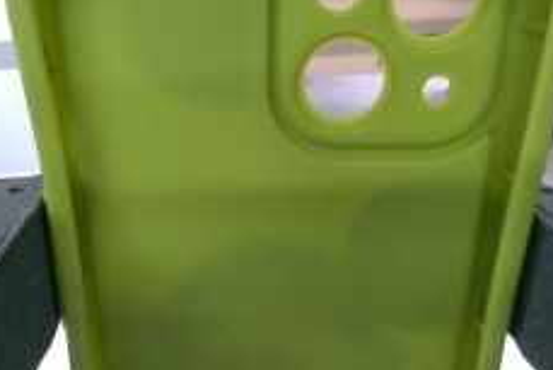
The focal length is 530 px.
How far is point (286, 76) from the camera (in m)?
0.075
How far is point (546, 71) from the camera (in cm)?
6.5
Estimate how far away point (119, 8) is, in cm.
7.1
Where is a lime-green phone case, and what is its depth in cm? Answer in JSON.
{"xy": [288, 240], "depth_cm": 8.3}
